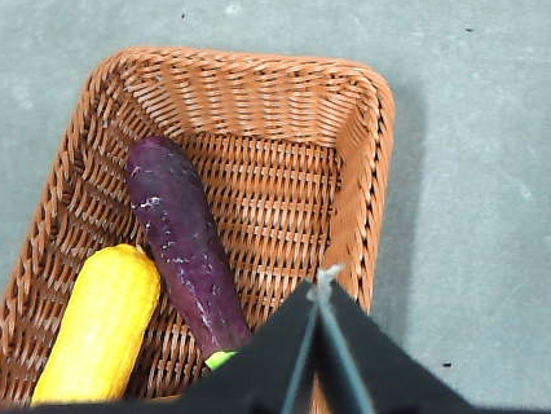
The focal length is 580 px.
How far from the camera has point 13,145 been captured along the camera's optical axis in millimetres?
443

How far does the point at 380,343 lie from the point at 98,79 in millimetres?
317

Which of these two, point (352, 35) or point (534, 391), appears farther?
point (352, 35)

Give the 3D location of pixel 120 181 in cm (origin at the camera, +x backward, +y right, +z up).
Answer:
(-38.2, -9.8, 1.6)

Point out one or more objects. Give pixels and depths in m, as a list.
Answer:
- yellow vegetable [102,324]: 0.321 m

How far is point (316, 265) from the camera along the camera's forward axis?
1.193 feet

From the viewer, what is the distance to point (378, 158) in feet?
1.053

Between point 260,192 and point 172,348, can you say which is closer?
point 172,348

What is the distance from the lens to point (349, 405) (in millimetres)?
92

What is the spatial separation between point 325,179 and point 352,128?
0.044 meters

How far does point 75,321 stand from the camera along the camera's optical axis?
325mm

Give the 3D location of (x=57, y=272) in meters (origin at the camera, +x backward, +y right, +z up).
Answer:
(-0.342, -0.121, -0.036)

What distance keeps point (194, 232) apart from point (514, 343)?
0.645ft

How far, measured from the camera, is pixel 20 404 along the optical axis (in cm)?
32.1

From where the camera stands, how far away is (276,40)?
44.5 centimetres

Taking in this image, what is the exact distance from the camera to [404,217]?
1.231 ft

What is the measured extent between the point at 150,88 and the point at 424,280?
0.214 meters

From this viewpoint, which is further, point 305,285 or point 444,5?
point 444,5
